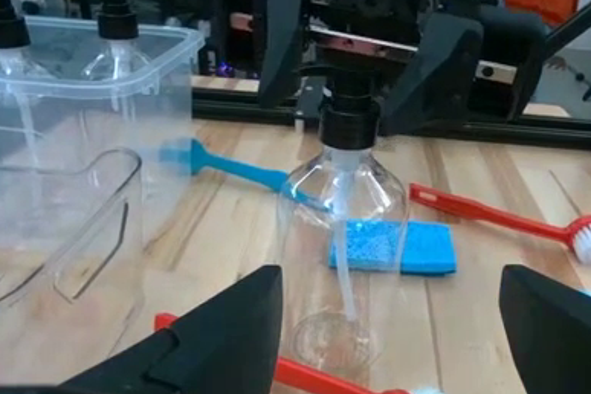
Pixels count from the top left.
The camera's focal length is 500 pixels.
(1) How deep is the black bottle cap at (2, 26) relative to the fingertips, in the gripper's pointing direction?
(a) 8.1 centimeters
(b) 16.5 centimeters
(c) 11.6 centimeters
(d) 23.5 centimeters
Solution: d
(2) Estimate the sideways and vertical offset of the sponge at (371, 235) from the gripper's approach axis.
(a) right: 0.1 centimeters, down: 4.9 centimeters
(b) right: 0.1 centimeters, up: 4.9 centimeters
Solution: a
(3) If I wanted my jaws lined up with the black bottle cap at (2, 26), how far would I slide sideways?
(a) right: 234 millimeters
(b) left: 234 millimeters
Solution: b
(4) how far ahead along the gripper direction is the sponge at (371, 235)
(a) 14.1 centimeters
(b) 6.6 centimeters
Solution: a
